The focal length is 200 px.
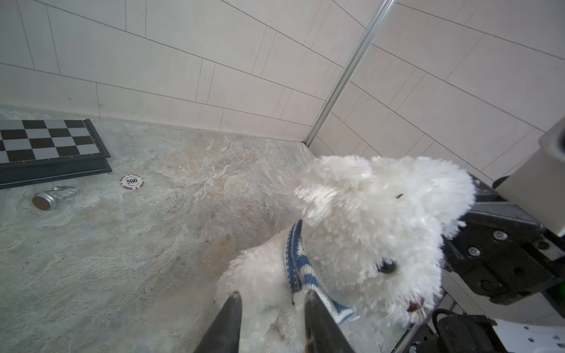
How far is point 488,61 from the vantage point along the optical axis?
526 mm

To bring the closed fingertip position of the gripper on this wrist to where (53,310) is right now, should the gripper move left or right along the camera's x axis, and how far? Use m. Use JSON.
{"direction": "left", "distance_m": 0.273}

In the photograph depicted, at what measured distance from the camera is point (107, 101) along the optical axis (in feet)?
1.690

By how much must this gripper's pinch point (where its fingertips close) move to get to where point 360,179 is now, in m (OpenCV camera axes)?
(0.055, -0.056, 0.026)

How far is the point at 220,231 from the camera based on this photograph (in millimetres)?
425

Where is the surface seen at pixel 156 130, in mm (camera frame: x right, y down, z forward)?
(-332, -155, 563)

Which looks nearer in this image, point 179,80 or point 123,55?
point 123,55

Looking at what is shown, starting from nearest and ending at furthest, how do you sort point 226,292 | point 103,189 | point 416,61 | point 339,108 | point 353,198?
point 353,198
point 226,292
point 103,189
point 416,61
point 339,108

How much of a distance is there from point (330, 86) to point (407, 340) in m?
0.834

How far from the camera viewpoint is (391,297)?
4.76 inches

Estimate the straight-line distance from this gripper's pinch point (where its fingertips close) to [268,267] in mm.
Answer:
83

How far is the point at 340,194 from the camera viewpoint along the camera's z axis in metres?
0.125

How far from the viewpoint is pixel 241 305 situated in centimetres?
9.2

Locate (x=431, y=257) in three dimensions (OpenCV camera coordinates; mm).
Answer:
(99, 40, 122)

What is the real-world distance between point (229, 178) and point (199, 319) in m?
0.329

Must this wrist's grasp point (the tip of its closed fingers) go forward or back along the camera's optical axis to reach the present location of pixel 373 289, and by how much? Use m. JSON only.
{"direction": "forward", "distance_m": 0.033}

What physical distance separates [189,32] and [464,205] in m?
0.633

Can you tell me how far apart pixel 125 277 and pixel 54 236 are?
0.397ft

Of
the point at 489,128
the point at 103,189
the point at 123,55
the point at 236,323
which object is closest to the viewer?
the point at 236,323

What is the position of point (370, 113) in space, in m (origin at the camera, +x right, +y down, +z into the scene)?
(0.384, -0.273, 0.769)

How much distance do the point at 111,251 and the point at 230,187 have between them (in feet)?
0.904

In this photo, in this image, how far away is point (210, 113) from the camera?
2.210 feet

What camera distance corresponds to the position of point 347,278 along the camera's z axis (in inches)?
5.23

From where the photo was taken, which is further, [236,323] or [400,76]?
[400,76]

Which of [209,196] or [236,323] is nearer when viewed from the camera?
[236,323]

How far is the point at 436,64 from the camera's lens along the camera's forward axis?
1.998ft
